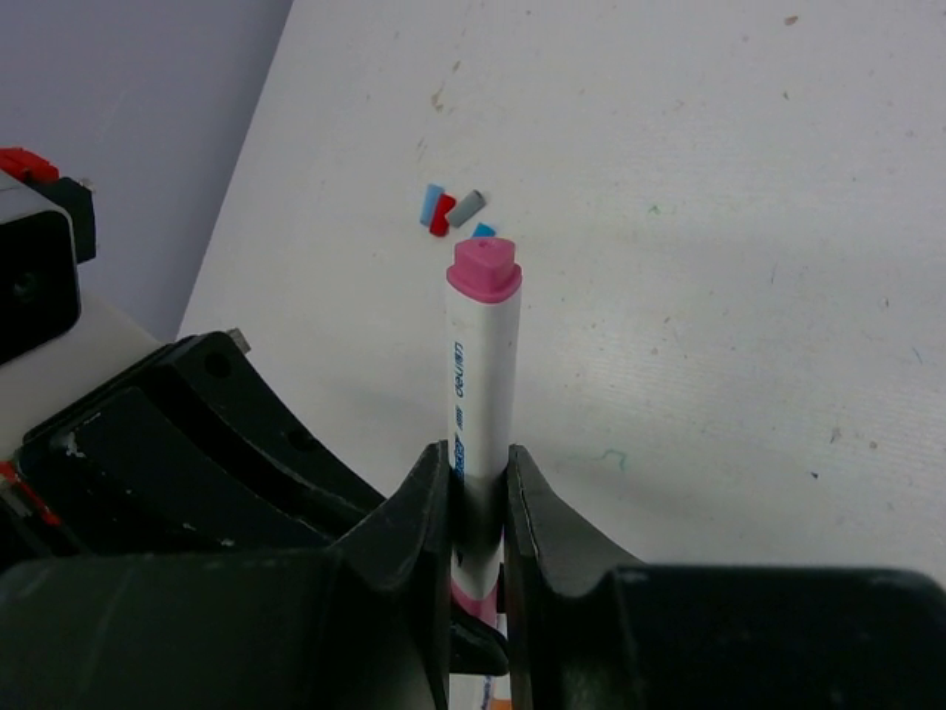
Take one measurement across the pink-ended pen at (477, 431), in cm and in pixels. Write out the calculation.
Real size: about 1.2 cm
Opposite edges: (448, 431), (509, 431)
Apparent size = 509 - 448 = 61 px
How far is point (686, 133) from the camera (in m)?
0.34
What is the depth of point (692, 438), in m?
0.30
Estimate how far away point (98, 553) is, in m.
0.14
